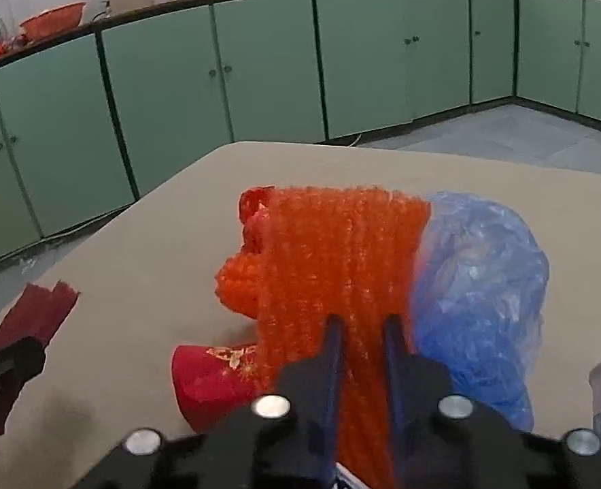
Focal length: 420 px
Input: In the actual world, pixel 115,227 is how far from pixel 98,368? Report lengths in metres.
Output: approx. 0.207 metres
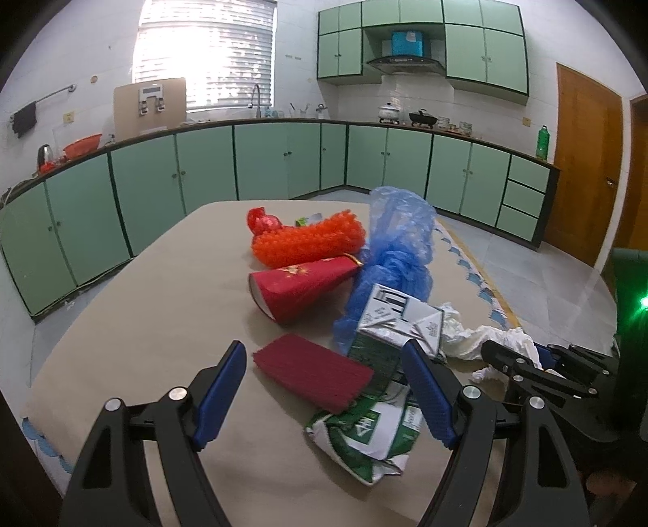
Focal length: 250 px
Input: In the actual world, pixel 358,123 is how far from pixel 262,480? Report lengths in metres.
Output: approx. 2.674 metres
